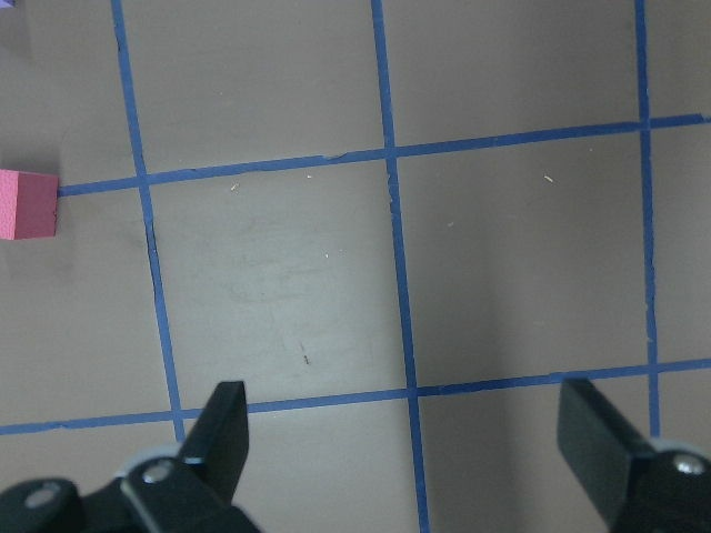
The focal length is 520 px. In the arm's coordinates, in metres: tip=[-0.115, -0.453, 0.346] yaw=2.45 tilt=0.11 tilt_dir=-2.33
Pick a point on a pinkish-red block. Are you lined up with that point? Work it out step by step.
Pinkish-red block: at (28, 194)
Going straight down, the gripper lands at: (382, 268)
Error right in the picture ≈ -0.316 m
Error up in the picture ≈ 0.077 m
Picture right, in the arm's axes = (cos(yaw), sin(yaw)) = (cos(2.45), sin(2.45)) = (-0.770, 0.638)
Picture up, in the arm's axes = (-sin(yaw), cos(yaw)) = (-0.638, -0.770)
Move = error right · picture right + error up · picture up = -0.316 · (-0.770, 0.638) + 0.077 · (-0.638, -0.770) = (0.194, -0.261) m
New position = tip + move = (-0.115, -0.453) + (0.194, -0.261) = (0.079, -0.714) m
Distance to move = √(0.194² + (-0.261)²) = 0.325 m
Lined up (within 0.02 m)? 0.325 ≥ 0.02, so no
